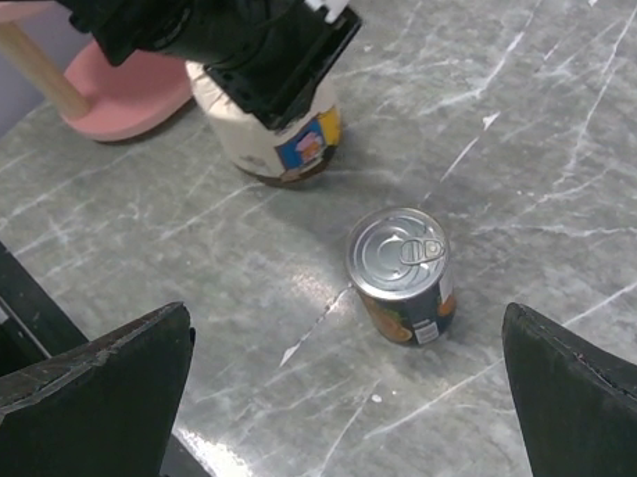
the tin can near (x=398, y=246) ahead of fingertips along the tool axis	7 inches
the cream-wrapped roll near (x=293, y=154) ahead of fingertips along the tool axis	12 inches
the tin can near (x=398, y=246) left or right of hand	right
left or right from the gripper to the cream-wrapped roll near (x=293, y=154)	left
